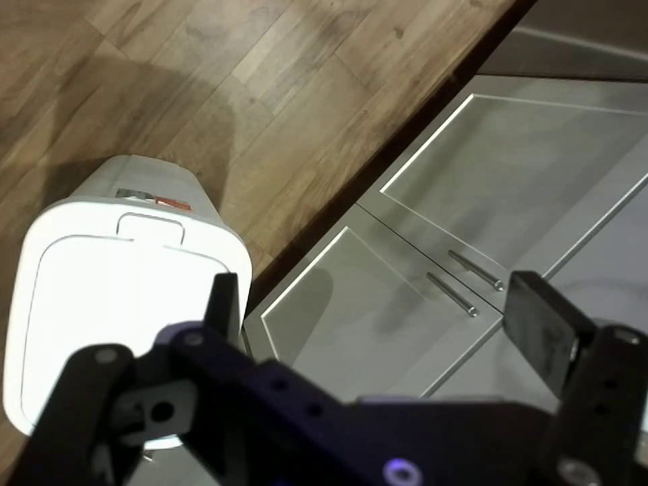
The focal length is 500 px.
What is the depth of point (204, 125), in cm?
120.0
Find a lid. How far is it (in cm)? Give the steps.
Location: (111, 311)
Opposite edges: (7, 340), (207, 221)
Size in pixels = √((207 - 7)² + (340 - 221)²) = 233 px
Physical size ≈ 31.7 cm
Depth = focal length · physical size / size in pixels = 500 · 31.7 / 233 = 68.0 cm
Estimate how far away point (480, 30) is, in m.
1.266
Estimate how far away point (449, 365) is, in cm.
69.3
